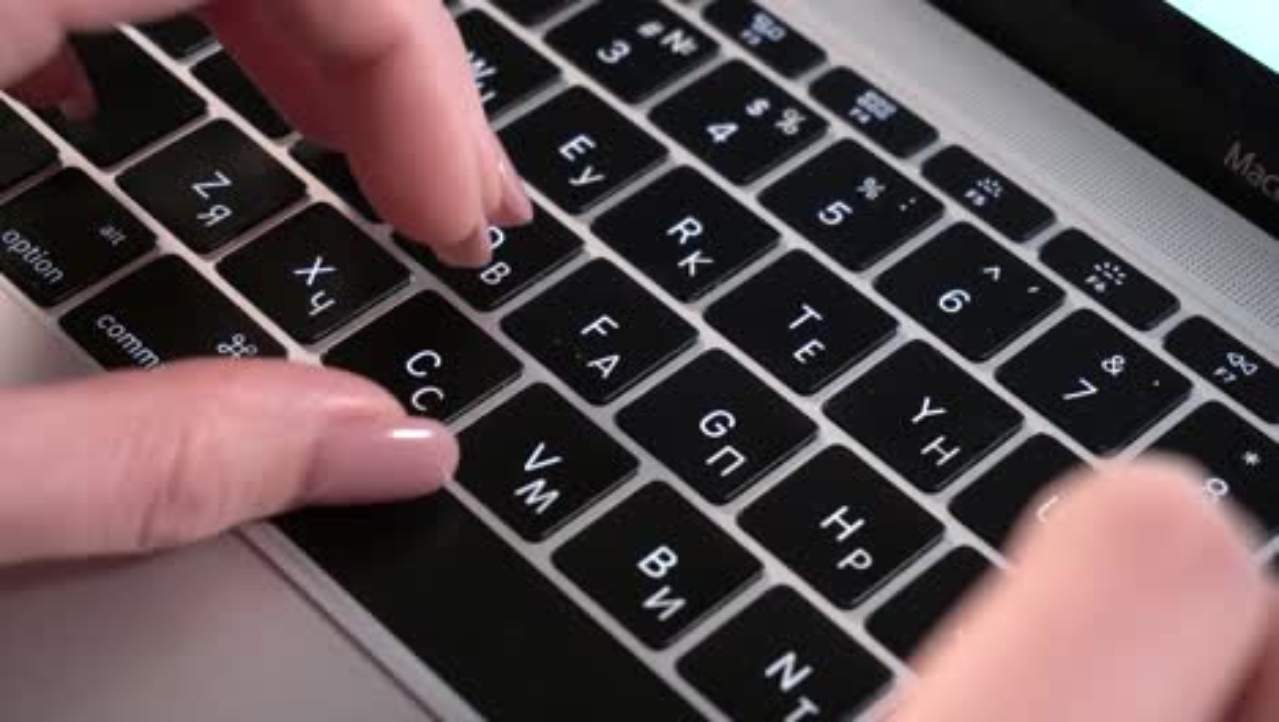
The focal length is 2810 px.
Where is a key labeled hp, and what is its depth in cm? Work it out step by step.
Position in the image: (843, 526)
Edges: (750, 507), (936, 542)
Size in pixels = √((936 - 750)² + (542 - 507)²) = 189 px
Actual size ≈ 2.2 cm
Distance = focal length · actual size / size in pixels = 2810 · 2.2 / 189 = 32.7 cm
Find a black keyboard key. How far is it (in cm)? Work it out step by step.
Position in the image: (165, 321)
Edges: (64, 318), (282, 348)
Size in pixels = √((282 - 64)² + (348 - 318)²) = 220 px
Actual size ≈ 2.7 cm
Distance = focal length · actual size / size in pixels = 2810 · 2.7 / 220 = 34.5 cm
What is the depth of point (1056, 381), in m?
0.342
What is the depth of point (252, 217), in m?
0.355
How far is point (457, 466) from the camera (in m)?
0.330
